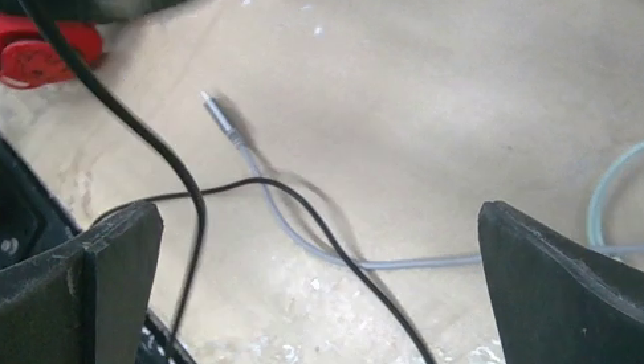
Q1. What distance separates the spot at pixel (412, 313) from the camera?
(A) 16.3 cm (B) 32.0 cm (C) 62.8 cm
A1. B

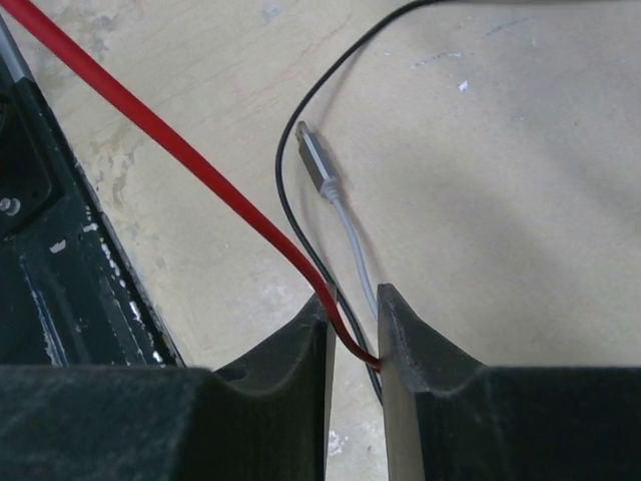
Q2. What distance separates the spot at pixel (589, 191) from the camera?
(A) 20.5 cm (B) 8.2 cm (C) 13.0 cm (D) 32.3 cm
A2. A

